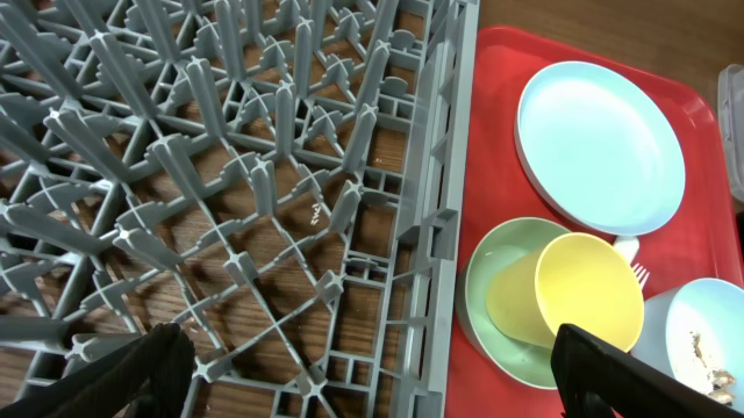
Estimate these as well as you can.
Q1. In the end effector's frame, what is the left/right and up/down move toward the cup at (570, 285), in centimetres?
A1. right 14.4 cm, then down 9.7 cm

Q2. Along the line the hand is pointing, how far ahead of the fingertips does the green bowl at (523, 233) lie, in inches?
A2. 7.5 in

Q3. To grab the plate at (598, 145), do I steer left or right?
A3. right

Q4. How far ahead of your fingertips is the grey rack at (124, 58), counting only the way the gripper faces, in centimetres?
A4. 17.2 cm

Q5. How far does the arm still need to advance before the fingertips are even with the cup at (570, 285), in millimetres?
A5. 151 mm

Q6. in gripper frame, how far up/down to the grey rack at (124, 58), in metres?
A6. up 0.055 m

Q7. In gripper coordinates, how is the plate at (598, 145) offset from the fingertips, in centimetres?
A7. right 22.8 cm, then down 3.6 cm, then forward 30.0 cm

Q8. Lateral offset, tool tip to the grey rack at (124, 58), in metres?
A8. left 0.150 m

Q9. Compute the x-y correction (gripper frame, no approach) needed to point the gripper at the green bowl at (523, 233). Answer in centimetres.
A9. right 12.0 cm, then down 7.6 cm

